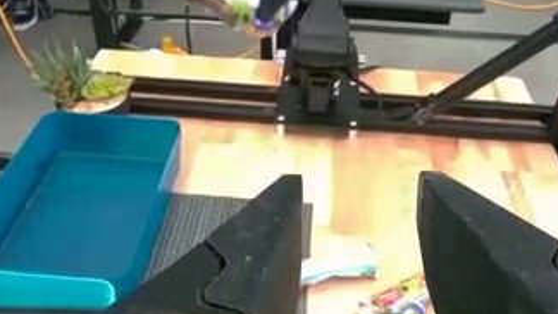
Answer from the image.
How far back from the lens is pixel (73,175)? I need it in cm. Answer: 75.0 centimeters
Calculate the distance from pixel (73,175) to pixel (259,233). I need it in cm. Answer: 72.4 centimeters
What depth would a depth sensor at the camera report for pixel (352,171)? I need it in cm. Answer: 77.3 centimeters
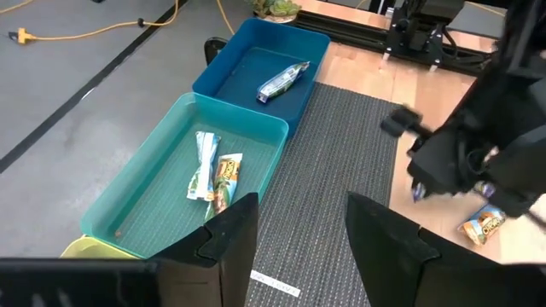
How far back from the lens is the teal bin at (146,189)? I need it in cm. Answer: 42.0 centimeters
Calculate the distance from pixel (285,241) to the teal bin at (146,189). I need it in cm. Answer: 22.4 centimeters
What depth would a depth sensor at the camera report for pixel (91,196)? I need it in cm. Answer: 128.7 centimeters
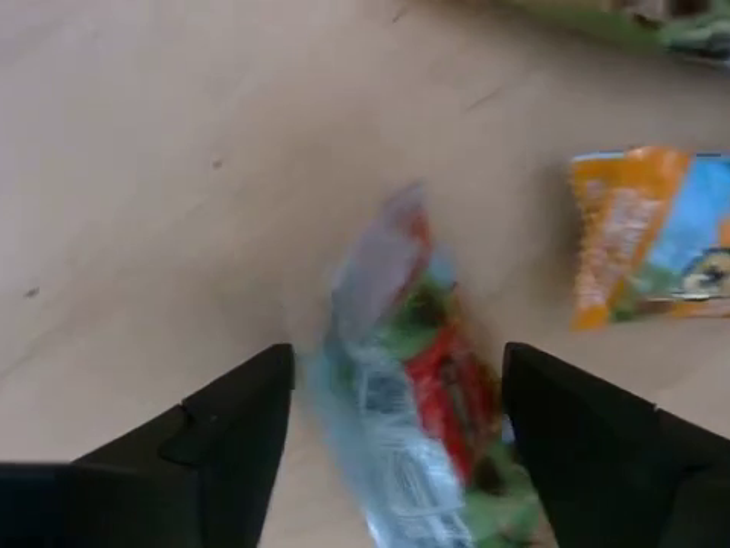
How far back from the lens is the red-and-green granola bar at (415,402)? I need it in cm. Answer: 8.8 centimeters
Calculate the distance from pixel (411,114) to the red-and-green granola bar at (415,402). I need it in cm. Answer: 6.1 centimeters
What depth would a depth sensor at the camera report for pixel (411,114)? I need it in cm. Answer: 10.8 centimeters
